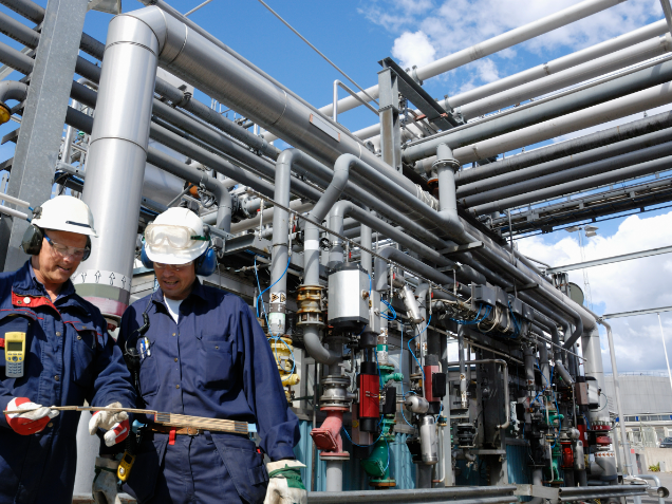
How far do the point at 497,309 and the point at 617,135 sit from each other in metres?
2.97

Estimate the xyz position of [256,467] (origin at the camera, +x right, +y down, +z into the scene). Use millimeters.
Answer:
(-282, 763, 2031)

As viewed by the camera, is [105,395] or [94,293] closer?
[105,395]

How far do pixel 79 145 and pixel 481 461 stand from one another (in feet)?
27.1

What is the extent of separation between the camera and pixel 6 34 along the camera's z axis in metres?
5.17

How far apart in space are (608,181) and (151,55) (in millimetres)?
7109

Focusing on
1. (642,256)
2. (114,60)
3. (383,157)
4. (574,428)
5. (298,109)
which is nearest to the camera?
(114,60)

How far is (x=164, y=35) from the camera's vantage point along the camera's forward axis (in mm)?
4457

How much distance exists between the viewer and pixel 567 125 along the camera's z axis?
7012mm

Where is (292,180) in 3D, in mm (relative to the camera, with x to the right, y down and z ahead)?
(-541, -886, 7078)

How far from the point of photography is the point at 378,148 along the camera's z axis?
11578 millimetres

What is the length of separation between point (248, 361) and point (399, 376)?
439 centimetres

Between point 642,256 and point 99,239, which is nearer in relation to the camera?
point 99,239

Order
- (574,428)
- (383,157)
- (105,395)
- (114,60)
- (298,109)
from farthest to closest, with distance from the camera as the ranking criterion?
(574,428) > (383,157) > (298,109) > (114,60) > (105,395)

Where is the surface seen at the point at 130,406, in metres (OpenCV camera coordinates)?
(-0.69, 0.52, 1.94)

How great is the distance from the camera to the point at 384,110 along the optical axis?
7.58 m

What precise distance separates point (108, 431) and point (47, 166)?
2084 millimetres

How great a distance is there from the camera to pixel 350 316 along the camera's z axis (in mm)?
5238

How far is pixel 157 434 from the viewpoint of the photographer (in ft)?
6.62

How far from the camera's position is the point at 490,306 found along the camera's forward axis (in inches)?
329

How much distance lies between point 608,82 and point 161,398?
6340mm

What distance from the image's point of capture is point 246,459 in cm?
201
